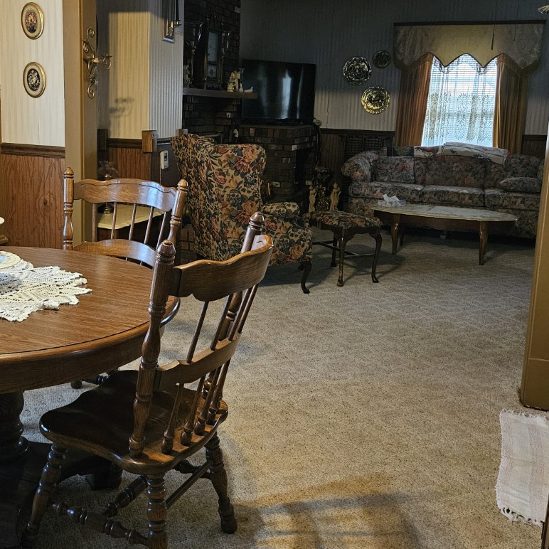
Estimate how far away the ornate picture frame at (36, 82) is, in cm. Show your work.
Opposite edges: (34, 61), (34, 98)
True size ≈ 20.4 cm
Size in the image = 98 − 61 = 37 px
Focal length ≈ 680 px
Distance = focal length × true size / size in the image = 680 × 20.4 / 37 = 374.9 cm
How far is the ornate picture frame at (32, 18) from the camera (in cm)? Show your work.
Opposite edges: (33, 2), (33, 39)
True size ≈ 20.8 cm
Size in the image = 39 − 2 = 37 px
Distance = focal length × true size / size in the image = 680 × 20.8 / 37 = 382.3 cm
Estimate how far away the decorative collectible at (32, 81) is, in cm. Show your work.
Opposite edges: (34, 61), (34, 98)
True size ≈ 20.4 cm
Size in the image = 98 − 61 = 37 px
Distance = focal length × true size / size in the image = 680 × 20.4 / 37 = 374.9 cm
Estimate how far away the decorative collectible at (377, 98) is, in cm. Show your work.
Opposite edges: (360, 100), (390, 100)
True size ≈ 34.4 cm
Size in the image = 390 − 360 = 30 px
Distance = focal length × true size / size in the image = 680 × 34.4 / 30 = 779.7 cm
